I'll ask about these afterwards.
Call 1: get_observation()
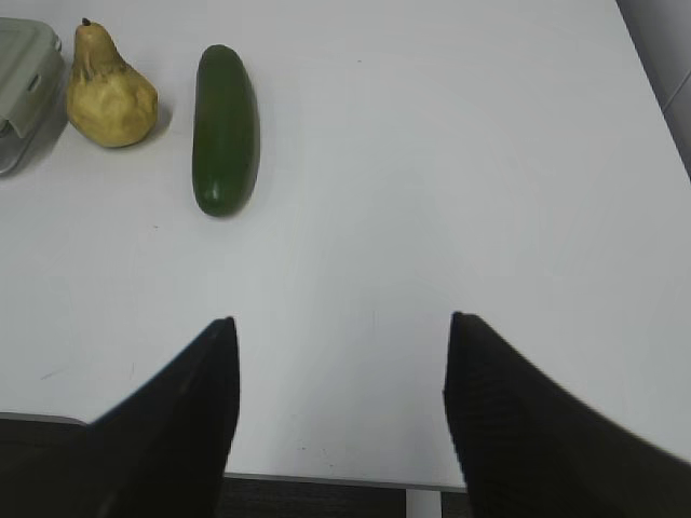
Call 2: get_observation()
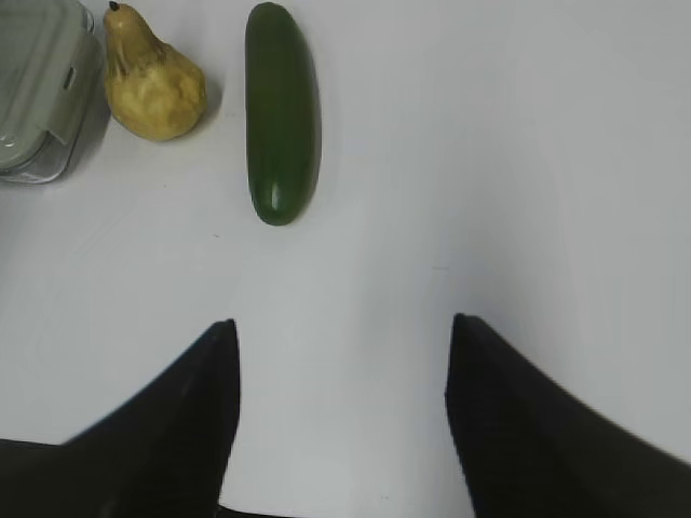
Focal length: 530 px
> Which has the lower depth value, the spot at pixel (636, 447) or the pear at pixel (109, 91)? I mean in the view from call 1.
spot at pixel (636, 447)
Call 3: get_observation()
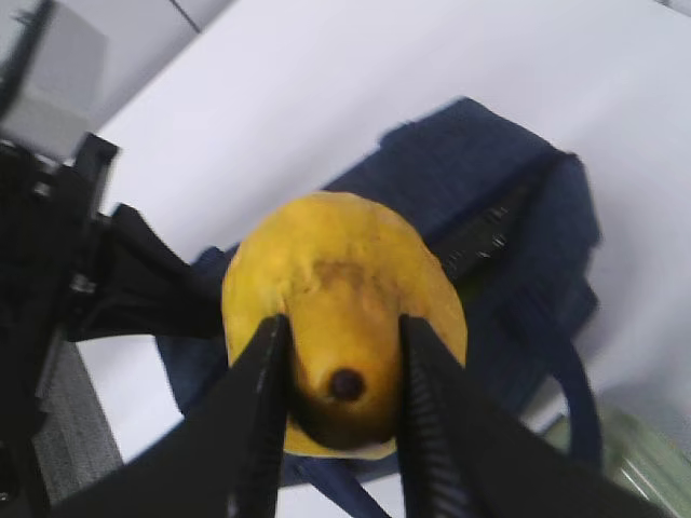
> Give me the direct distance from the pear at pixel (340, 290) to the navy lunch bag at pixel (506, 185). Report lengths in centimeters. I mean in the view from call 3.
18.0
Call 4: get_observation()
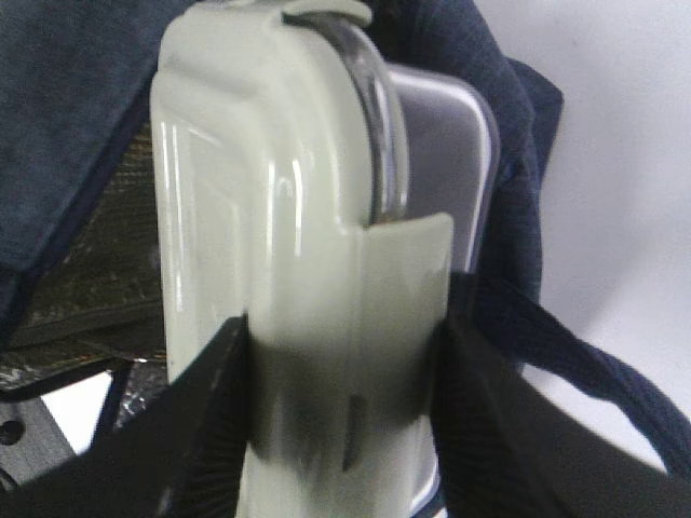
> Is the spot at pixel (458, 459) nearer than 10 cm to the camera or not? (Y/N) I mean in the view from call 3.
Y
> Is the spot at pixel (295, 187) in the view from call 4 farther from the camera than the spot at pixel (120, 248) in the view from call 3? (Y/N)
N
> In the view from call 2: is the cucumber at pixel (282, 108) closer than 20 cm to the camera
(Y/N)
N
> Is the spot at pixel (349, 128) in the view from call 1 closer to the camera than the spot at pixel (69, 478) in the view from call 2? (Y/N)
N
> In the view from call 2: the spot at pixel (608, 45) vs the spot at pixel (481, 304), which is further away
spot at pixel (608, 45)
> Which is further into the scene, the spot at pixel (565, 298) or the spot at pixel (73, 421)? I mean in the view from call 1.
spot at pixel (565, 298)
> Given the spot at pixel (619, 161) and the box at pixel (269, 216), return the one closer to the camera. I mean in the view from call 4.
box at pixel (269, 216)
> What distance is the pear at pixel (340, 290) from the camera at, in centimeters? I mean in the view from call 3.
10.9
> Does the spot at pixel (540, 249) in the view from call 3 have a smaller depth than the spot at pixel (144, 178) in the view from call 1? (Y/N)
Y
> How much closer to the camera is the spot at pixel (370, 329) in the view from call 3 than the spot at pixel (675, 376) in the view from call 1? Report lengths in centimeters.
24.5
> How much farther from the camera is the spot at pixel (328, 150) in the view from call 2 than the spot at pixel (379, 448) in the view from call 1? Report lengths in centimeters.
6.6
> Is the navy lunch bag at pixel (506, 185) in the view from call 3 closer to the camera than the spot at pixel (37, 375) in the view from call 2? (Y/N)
Y
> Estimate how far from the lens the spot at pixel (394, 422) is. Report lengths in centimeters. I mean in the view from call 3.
10.4
